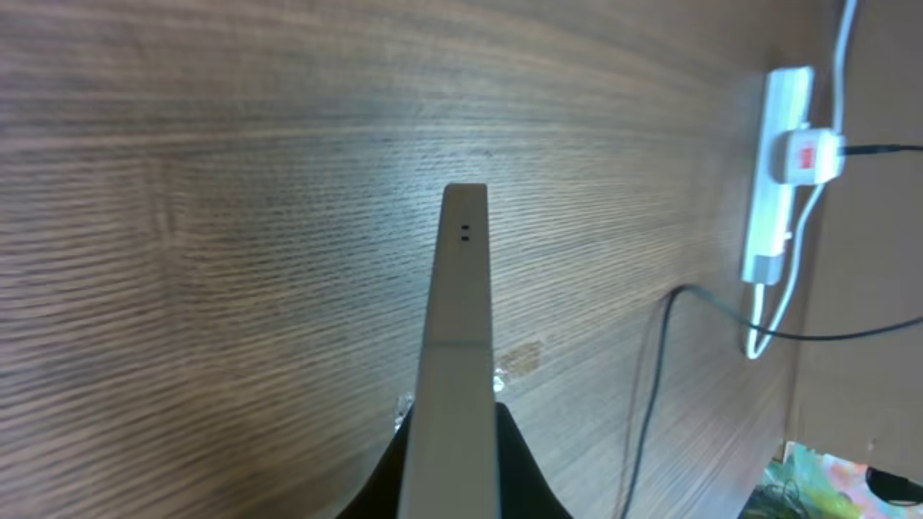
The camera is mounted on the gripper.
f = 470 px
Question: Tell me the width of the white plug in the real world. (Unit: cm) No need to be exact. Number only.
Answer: 5

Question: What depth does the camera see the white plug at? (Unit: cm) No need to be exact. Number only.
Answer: 40

